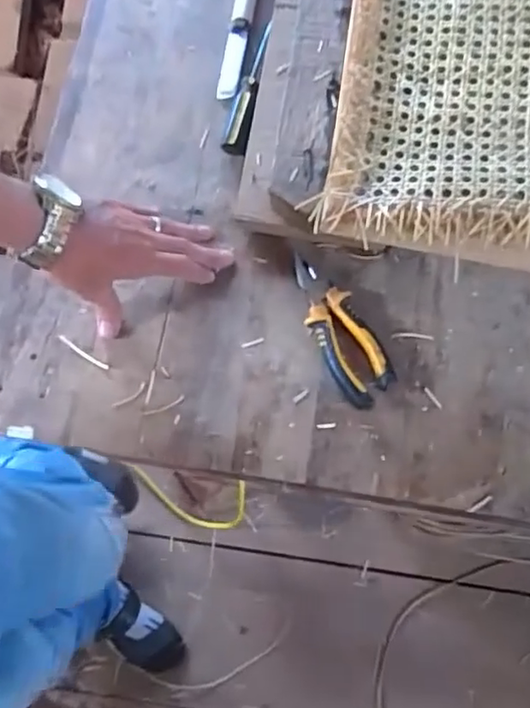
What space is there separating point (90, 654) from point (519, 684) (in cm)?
84.7

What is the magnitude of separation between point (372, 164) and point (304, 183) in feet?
0.214

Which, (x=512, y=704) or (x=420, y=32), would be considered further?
(x=512, y=704)

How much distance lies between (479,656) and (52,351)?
1029mm

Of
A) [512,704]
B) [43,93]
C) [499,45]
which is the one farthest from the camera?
[43,93]

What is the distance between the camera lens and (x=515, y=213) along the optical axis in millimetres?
481

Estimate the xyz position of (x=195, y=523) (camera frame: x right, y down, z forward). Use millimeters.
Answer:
(-145, 357, 1289)

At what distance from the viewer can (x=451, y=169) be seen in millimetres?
516

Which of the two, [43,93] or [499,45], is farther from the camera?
[43,93]

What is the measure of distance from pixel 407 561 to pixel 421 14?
99.9 cm

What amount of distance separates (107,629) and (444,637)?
67.3 centimetres

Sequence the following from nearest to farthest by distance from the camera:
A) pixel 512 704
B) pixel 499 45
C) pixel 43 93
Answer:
pixel 499 45
pixel 512 704
pixel 43 93

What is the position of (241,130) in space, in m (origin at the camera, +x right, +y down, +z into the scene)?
(-0.024, -0.238, 0.663)

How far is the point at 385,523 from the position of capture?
4.054 feet

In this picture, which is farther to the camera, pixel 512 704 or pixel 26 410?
pixel 512 704

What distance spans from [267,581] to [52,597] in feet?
2.255

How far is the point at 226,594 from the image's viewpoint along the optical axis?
1.263m

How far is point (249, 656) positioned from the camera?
1.229 metres

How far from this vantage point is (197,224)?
2.098ft

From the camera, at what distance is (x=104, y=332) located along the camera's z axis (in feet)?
2.008

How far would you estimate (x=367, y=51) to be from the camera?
55.5 centimetres

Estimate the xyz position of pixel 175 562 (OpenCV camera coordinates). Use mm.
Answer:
(-188, 438, 1284)

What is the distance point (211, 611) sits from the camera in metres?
1.253
